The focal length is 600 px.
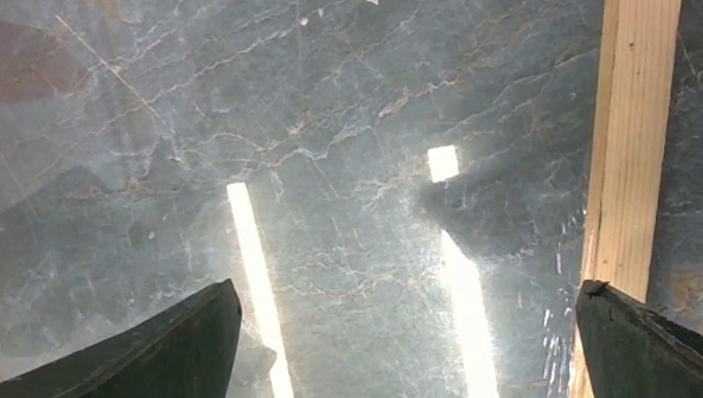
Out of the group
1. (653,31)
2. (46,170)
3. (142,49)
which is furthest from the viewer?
(46,170)

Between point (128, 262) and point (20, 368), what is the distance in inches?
4.21

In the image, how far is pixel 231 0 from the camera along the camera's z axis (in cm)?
22.3

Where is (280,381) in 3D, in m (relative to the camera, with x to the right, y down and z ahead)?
(-0.029, 0.075, 0.248)

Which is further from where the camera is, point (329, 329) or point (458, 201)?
point (329, 329)

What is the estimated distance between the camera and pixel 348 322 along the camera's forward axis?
22.8 centimetres

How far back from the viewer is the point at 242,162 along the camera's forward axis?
235mm

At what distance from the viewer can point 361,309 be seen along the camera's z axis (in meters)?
0.224

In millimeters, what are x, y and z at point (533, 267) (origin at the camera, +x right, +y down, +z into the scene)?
(60, 23, 191)

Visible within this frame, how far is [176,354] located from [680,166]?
5.64 inches

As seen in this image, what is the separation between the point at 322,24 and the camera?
0.686ft

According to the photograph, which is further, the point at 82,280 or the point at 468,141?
the point at 82,280

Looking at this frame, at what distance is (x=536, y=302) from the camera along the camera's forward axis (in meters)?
0.193

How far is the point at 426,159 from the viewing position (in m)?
0.201

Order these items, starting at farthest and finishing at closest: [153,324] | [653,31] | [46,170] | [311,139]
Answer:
[46,170]
[311,139]
[653,31]
[153,324]

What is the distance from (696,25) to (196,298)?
14.8 centimetres

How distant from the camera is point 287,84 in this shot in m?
0.220

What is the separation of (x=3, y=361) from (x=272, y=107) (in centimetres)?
21.9

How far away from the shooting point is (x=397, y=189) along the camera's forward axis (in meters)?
0.208

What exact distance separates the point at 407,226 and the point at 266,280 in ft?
0.215

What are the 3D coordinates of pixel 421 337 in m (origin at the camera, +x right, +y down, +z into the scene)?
(0.026, 0.050, 0.215)

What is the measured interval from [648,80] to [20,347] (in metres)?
0.315

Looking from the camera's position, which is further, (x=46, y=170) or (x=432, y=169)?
(x=46, y=170)
